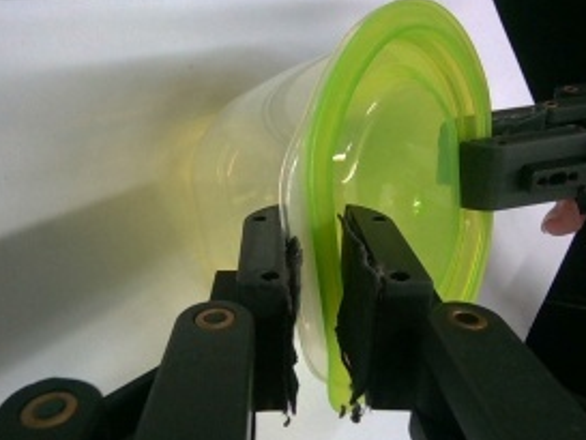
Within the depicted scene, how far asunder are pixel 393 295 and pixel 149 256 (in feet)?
0.30

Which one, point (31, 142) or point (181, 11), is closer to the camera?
point (31, 142)

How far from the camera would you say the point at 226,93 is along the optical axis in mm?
181

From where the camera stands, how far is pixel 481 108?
0.16 metres

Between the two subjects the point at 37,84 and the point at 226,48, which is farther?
the point at 226,48

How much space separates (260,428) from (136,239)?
7.5 centimetres

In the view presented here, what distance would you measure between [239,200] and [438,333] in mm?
110

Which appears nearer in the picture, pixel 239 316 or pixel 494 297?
pixel 239 316

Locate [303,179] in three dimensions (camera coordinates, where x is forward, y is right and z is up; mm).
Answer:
(98, 2, 8)

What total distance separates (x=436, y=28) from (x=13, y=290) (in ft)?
0.44

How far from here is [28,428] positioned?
5.0 centimetres

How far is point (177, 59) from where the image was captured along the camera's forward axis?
168mm

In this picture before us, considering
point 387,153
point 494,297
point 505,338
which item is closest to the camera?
point 505,338

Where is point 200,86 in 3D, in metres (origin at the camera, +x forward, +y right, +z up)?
(0.173, -0.035, 0.049)

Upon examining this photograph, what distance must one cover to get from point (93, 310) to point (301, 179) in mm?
72

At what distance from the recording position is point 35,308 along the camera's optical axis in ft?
0.38

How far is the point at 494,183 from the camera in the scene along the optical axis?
0.497ft

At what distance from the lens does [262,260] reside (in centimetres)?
8.3

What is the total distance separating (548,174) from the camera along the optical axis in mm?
154

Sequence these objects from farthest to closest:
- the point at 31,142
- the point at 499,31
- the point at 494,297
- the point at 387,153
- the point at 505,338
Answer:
1. the point at 499,31
2. the point at 494,297
3. the point at 387,153
4. the point at 31,142
5. the point at 505,338

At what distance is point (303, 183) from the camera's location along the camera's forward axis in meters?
0.10

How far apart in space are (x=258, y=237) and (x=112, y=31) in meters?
0.10

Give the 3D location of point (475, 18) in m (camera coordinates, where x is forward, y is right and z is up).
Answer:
(0.409, 0.155, 0.172)
